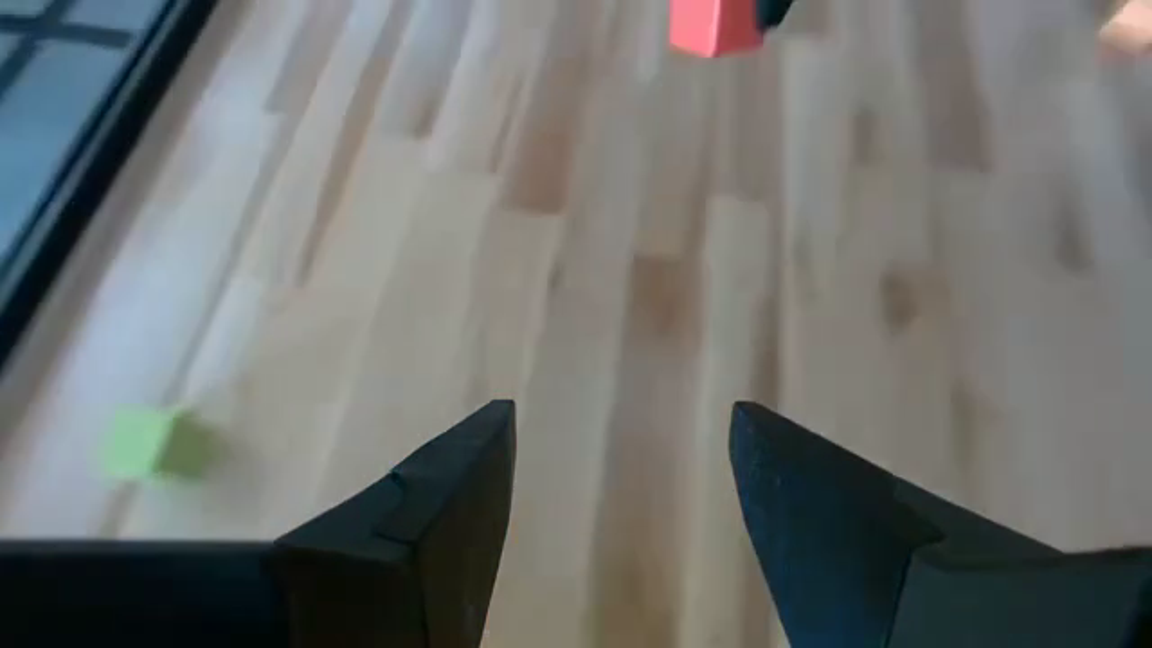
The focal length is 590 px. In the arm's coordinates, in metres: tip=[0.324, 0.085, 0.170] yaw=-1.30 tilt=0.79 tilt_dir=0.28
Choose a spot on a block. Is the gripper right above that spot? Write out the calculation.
Block: pixel (157, 443)
Spot straight below the gripper: (607, 536)
Error right in the picture: about -0.206 m
Error up in the picture: about 0.035 m
Picture right, in the arm's axes = (cos(yaw), sin(yaw)) = (cos(-1.30), sin(-1.30)) = (0.267, -0.964)
Picture up, in the arm's axes = (-sin(yaw), cos(yaw)) = (0.964, 0.267)
Move = error right * picture right + error up * picture up = -0.206 * (0.267, -0.964) + 0.035 * (0.964, 0.267) = (-0.021, 0.208) m
New position = tip + move = (0.324, 0.085) + (-0.021, 0.208) = (0.303, 0.293) m
Distance to move = sqrt((-0.021)^2 + 0.208^2) = 0.209 m
Lined up (within 0.02 m)? 0.209 >= 0.02, so no
